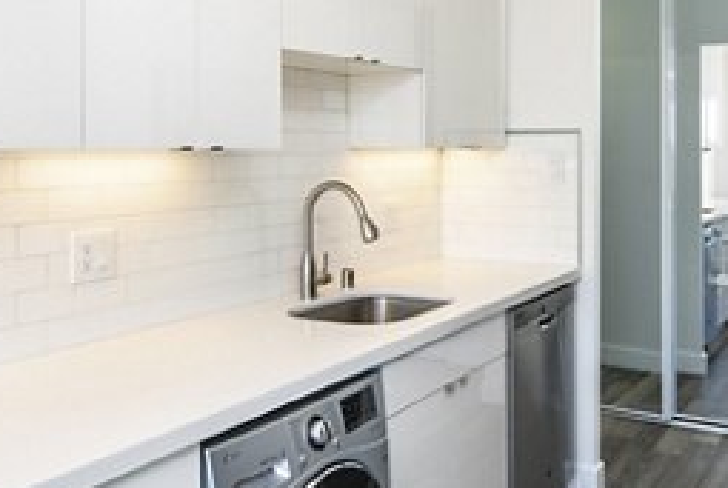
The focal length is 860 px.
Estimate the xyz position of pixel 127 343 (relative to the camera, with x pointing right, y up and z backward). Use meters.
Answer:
(-0.56, -0.24, -2.12)

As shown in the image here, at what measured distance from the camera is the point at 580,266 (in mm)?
3273

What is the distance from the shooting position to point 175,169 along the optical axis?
2356 mm

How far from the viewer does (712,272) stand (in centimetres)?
452

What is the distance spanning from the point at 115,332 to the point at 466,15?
1701 millimetres

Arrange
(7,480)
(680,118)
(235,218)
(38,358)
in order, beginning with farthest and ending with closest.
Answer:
1. (680,118)
2. (235,218)
3. (38,358)
4. (7,480)

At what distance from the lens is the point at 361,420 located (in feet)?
6.36

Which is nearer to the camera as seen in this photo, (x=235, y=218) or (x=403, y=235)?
(x=235, y=218)

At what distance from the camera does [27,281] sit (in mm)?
1980

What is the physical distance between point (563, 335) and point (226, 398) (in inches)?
71.3

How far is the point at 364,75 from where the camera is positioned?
117 inches

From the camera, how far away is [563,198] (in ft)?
10.8

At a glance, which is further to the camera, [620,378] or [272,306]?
[620,378]

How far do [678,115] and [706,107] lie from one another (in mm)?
209

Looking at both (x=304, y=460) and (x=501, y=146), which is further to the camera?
(x=501, y=146)

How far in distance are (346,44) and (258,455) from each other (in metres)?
1.26

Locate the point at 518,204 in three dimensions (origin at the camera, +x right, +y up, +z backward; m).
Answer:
(0.63, 0.16, -3.39)

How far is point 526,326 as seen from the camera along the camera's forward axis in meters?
2.85

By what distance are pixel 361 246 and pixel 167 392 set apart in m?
1.48

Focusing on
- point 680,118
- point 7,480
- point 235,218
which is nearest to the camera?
point 7,480

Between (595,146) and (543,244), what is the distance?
0.43m

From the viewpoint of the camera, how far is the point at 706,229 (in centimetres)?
434

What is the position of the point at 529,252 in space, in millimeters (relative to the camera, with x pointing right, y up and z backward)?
(667, -33, -3371)
